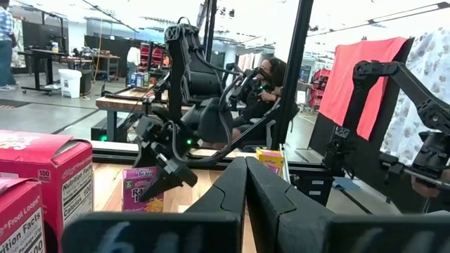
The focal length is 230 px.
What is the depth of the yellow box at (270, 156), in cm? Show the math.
Real size ~ 7.9 cm
Edges: (260, 149), (283, 166)
Size in pixels = sqrt((283 - 260)**2 + (166 - 149)**2) = 29 px
Depth = focal length * real size / size in pixels = 230 * 7.9 / 29 = 62.7 cm
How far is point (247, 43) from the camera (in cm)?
473.5
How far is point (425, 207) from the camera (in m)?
2.106
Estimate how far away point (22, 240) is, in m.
0.101
